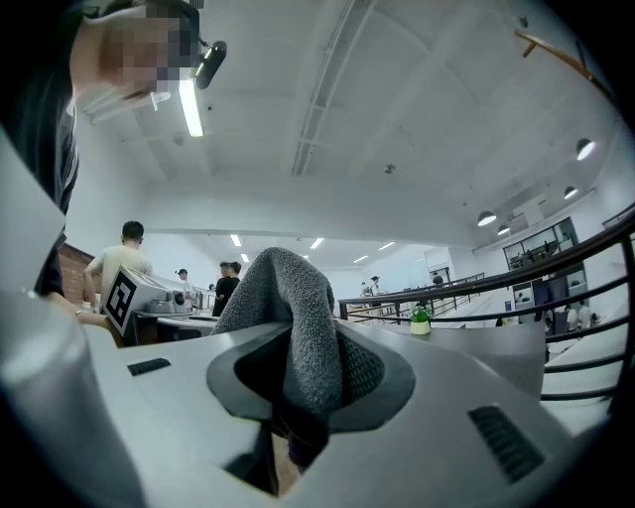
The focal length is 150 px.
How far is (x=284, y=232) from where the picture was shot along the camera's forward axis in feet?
8.441

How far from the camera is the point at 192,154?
6.410 feet

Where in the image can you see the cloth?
(289, 303)

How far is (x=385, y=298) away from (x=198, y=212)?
3.125m

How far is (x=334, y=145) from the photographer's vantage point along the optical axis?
2446mm

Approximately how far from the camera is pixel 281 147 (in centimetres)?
229.8

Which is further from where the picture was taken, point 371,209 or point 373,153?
point 371,209

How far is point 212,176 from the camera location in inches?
95.75

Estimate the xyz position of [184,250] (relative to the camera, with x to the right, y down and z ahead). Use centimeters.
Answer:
(-395.5, 4.7, 375.3)

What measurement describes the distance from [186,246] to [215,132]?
363.3 cm

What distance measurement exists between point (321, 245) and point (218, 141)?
416.1 centimetres

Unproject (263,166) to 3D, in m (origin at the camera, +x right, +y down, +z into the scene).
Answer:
(-0.982, -1.627, 2.651)

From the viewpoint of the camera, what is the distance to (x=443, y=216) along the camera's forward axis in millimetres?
3827

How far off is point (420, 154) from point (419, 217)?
1684mm

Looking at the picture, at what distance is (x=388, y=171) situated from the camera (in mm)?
2174

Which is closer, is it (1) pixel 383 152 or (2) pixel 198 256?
(1) pixel 383 152

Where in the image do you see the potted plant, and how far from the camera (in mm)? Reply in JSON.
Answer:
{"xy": [422, 320], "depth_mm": 797}

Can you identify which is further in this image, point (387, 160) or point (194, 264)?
point (194, 264)

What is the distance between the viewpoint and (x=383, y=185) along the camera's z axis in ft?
11.087

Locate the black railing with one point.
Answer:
[556,266]
